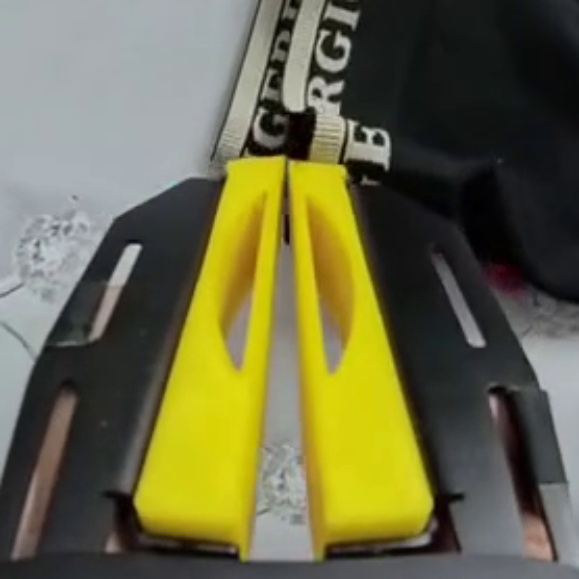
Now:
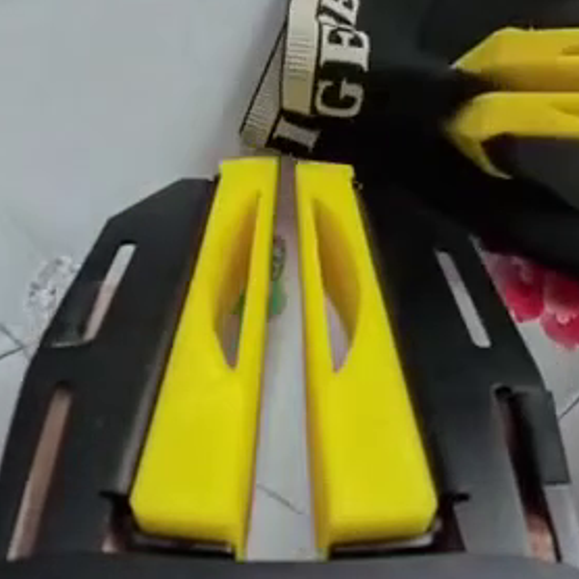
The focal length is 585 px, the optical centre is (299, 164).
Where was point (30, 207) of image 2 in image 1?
[23, 176]
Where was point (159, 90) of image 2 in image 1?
[128, 74]
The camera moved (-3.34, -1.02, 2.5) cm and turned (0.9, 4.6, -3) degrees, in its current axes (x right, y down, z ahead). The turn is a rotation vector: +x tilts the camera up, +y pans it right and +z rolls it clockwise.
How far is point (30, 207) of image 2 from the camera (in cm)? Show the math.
Same point in image 1: (23, 176)
Lens distortion: too large to triangulate
Depth by eye ≈ 15.5 cm
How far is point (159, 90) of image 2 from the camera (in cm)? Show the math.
Same point in image 1: (128, 74)
Lens distortion: small
With the camera's turn undone = (128, 74) rotated by (-0.9, -4.6, 3) degrees = (81, 71)
Shift in x = 81 − 159 = -78 px
Pixels from centre = 81 − 299 = -218 px
Depth = (focal length × move right − pixels from centre × move ahead) / shift = (585 × (-3.34) − (-218) × 2.5) / (-78) = (-1953.9 − (-545)) / (-78) = -1408.9 / (-78) = 18.1 cm
